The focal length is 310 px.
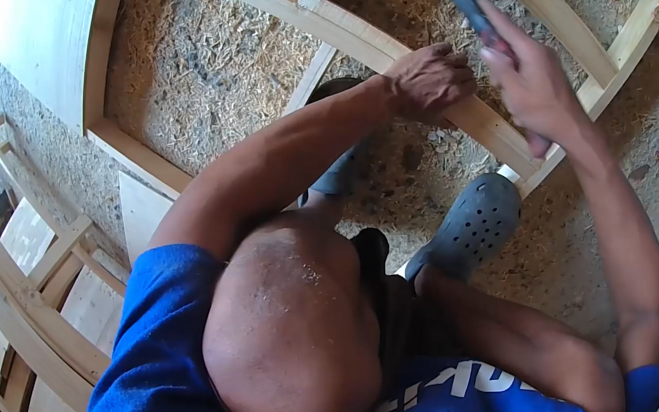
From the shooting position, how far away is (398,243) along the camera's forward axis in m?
0.662

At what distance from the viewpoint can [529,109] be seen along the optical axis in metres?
0.229

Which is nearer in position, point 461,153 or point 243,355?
point 243,355

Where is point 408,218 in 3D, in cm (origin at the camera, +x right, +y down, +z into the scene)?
(16.4, 2.8, 62.1)

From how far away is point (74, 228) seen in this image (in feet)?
2.873

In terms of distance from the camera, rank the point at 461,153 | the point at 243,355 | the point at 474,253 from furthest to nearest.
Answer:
1. the point at 461,153
2. the point at 474,253
3. the point at 243,355

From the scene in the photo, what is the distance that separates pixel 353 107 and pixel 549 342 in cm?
31.8

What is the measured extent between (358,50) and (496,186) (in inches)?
11.42

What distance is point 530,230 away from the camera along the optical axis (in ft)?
1.909

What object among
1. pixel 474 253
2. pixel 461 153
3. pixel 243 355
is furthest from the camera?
pixel 461 153

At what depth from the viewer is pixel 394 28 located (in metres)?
0.406

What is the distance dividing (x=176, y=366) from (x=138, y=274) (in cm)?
7.4

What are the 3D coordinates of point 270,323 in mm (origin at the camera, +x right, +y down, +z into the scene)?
(-30, 59, 143)

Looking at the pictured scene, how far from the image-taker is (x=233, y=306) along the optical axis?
15.2 cm

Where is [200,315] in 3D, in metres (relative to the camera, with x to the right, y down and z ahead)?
(-0.078, 0.066, 0.165)

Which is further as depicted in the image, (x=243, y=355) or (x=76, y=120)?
(x=76, y=120)

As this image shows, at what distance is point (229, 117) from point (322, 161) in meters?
0.335

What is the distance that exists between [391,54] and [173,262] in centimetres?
36.1

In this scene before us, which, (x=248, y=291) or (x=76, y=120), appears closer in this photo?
(x=248, y=291)

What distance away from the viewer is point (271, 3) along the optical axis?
35.8cm

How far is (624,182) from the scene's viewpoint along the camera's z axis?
0.631ft

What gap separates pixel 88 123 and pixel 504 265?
1.128 meters

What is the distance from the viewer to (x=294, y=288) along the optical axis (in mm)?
160
